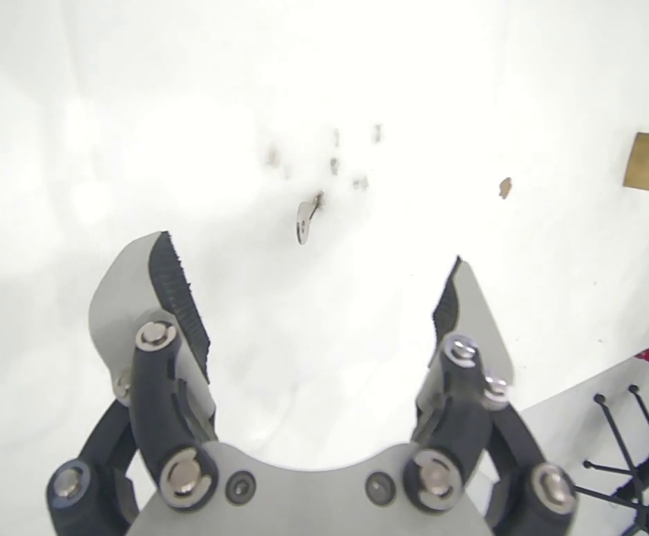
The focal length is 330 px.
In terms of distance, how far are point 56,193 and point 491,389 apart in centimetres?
16.8

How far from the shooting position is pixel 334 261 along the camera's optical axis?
0.190 metres

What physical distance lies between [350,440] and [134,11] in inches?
11.33

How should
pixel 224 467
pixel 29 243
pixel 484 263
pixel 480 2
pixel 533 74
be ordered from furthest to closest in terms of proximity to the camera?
1. pixel 484 263
2. pixel 533 74
3. pixel 480 2
4. pixel 29 243
5. pixel 224 467

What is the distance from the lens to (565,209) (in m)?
0.253

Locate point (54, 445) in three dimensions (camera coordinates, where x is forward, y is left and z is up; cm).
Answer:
(17.2, 14.7, -9.7)

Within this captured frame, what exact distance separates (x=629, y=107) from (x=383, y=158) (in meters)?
0.224

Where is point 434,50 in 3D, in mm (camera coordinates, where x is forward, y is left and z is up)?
(163, -57, 112)

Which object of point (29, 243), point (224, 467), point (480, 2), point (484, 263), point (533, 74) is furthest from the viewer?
point (484, 263)

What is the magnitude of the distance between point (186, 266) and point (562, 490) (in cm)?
15.6

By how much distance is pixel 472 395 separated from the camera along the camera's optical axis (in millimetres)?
80

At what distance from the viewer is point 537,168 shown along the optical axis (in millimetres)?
225

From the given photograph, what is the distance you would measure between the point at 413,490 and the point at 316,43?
163 mm

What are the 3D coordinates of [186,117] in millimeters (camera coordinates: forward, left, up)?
(134, 58, 63)

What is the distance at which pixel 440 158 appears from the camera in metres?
0.190

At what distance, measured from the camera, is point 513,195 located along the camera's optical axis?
0.226 meters

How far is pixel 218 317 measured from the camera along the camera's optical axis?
0.177 metres

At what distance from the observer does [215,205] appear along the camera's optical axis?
15.3cm

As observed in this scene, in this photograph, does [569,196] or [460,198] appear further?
[569,196]

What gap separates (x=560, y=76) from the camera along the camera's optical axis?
20.2 cm

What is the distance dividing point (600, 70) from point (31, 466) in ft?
1.422

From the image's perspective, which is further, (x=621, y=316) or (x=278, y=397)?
(x=621, y=316)

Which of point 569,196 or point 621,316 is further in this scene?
point 621,316
